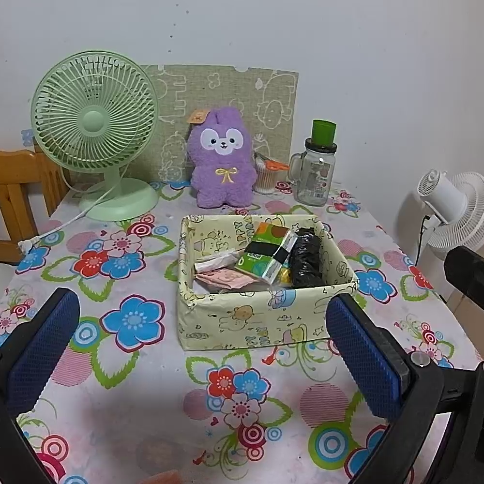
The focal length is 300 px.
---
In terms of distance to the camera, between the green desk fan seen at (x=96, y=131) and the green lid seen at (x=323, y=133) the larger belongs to the green lid.
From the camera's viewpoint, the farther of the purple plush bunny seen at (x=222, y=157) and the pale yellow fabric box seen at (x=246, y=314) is the purple plush bunny.
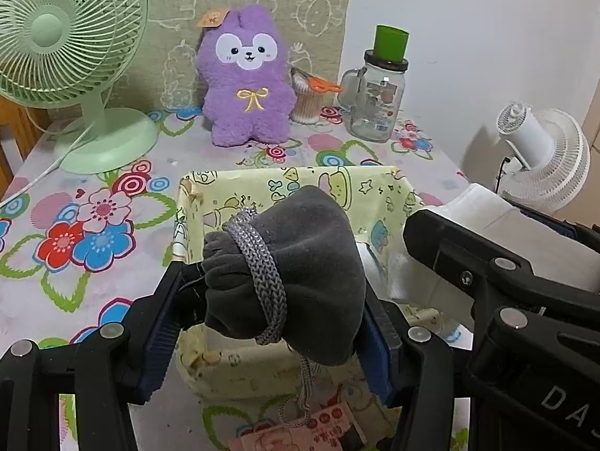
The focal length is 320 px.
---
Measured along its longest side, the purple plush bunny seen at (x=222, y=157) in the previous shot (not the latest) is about 226 millimeters.
